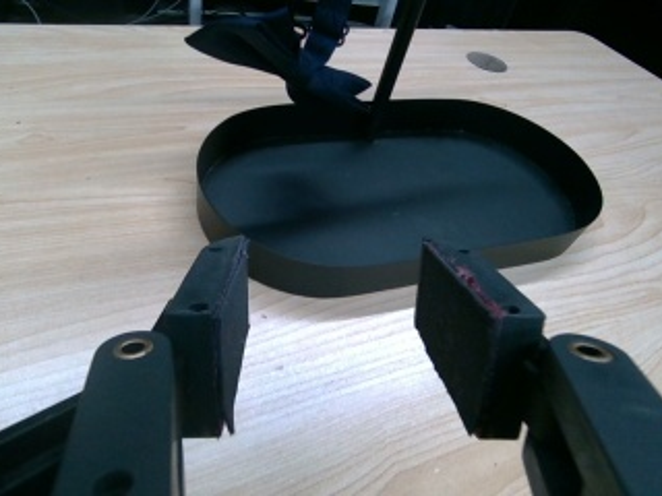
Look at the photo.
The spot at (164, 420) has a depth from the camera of 53 millimeters.
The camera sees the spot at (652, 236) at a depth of 372 millimeters.
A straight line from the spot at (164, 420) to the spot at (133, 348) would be 19 millimeters long.
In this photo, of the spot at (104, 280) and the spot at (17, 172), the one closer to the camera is the spot at (104, 280).
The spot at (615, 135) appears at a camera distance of 480 millimeters.
